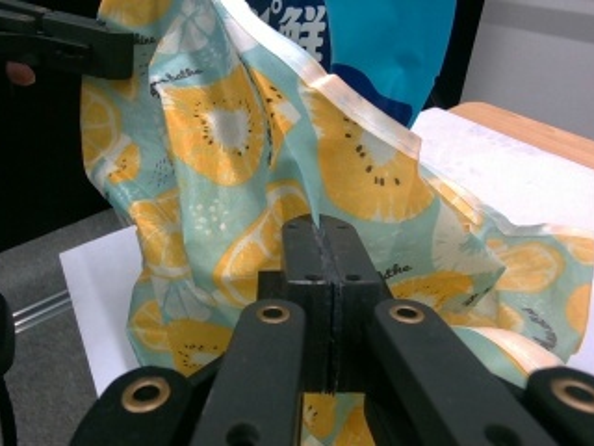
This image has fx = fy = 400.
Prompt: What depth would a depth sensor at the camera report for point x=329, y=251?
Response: 92 millimeters

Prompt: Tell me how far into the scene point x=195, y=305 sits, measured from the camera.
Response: 150 millimeters

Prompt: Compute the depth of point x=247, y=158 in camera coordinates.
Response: 136 millimeters

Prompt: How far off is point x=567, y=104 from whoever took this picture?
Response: 1370 millimeters

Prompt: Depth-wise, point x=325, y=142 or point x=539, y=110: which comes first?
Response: Point x=325, y=142

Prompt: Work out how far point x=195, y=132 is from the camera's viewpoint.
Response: 148 millimeters

